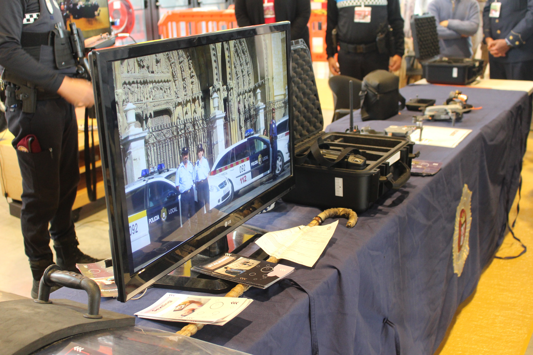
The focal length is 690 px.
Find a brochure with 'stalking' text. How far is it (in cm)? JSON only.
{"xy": [244, 270], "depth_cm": 159.2}
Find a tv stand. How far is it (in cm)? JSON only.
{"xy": [217, 249], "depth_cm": 170.8}
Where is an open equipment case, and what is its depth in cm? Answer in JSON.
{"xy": [339, 151], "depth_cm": 206.0}
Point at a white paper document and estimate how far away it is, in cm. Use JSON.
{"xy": [195, 308], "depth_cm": 147.4}
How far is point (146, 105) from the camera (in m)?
1.397
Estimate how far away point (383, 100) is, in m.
2.938
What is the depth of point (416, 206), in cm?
206.2
